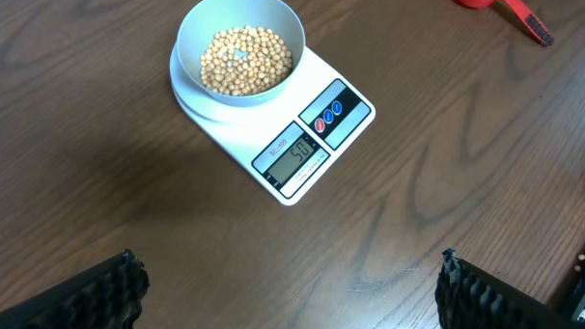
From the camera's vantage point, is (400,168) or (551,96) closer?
(400,168)

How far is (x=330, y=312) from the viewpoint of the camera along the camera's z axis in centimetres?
31.1

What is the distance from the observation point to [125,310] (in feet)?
0.296

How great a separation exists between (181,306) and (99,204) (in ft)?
0.449

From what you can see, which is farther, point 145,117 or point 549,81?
point 549,81

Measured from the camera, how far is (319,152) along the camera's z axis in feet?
1.114

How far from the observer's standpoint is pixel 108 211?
32.7cm

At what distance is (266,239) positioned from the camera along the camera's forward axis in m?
0.327

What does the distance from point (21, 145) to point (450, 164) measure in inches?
18.95

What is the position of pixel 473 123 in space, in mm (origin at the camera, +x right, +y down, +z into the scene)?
(220, -49, 378)

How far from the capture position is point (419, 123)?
0.374 meters

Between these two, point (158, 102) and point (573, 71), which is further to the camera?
point (573, 71)

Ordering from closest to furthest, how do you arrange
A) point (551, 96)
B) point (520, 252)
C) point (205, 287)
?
point (205, 287) < point (520, 252) < point (551, 96)

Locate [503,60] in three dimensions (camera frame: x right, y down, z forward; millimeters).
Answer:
(277, -137, 406)

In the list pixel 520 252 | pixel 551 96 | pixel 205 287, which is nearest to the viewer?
pixel 205 287

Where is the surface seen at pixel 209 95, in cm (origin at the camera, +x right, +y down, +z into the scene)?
(-7.9, -6.7, 30.1)

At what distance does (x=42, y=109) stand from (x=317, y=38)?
1.096ft

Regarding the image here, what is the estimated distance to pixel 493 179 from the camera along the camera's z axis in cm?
35.9

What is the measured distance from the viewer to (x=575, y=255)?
1.113 feet

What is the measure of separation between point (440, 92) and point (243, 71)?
0.244 metres

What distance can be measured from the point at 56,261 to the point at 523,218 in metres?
0.498

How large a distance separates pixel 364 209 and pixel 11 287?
1.181 ft

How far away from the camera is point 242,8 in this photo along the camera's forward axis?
326 millimetres
